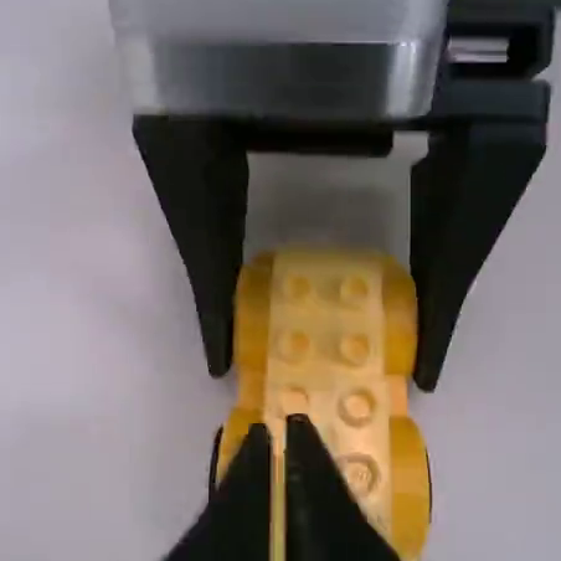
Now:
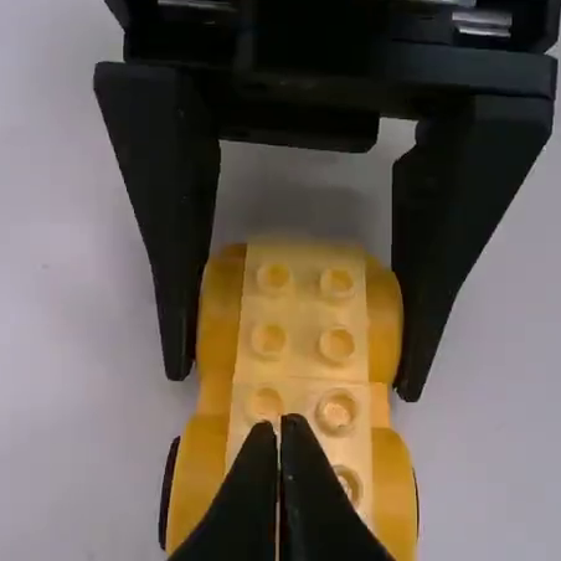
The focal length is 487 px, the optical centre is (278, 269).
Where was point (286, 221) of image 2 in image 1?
[312, 223]
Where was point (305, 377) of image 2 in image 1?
[326, 377]
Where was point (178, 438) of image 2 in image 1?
[221, 427]
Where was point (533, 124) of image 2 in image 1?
[526, 144]
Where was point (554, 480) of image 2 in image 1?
out of view
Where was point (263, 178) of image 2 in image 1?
[291, 182]
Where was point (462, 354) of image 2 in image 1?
[479, 345]
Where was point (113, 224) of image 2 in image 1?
[156, 232]
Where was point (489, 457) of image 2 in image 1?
[503, 440]
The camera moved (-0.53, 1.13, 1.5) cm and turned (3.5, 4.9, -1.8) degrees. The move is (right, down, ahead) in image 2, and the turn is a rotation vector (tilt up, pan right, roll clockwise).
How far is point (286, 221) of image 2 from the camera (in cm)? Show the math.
Same point in image 1: (312, 223)
Lens distortion: small
Without the rotation = (312, 223) rotated by (-3.5, -4.9, 1.8) degrees = (271, 253)
Disparity in y = 253 - 221 = 32 px
Pixels from centre = 253 - 269 = -16 px
Depth = (focal length × move down - pixels from centre × move ahead) / disparity = (487 × 1.13 - (-16) × 1.5) / 32 = (550.31 - (-24)) / 32 = 574.31 / 32 = 17.9 cm
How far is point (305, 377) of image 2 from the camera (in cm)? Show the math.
Same point in image 1: (326, 377)
Lens distortion: small
Without the rotation = (326, 377) rotated by (-3.5, -4.9, 1.8) degrees = (281, 409)
Disparity in y = 409 - 377 = 32 px
Pixels from centre = 409 - 269 = 140 px
Depth = (focal length × move down - pixels from centre × move ahead) / disparity = (487 × 1.13 - 140 × 1.5) / 32 = (550.31 - 210) / 32 = 340.31 / 32 = 10.6 cm
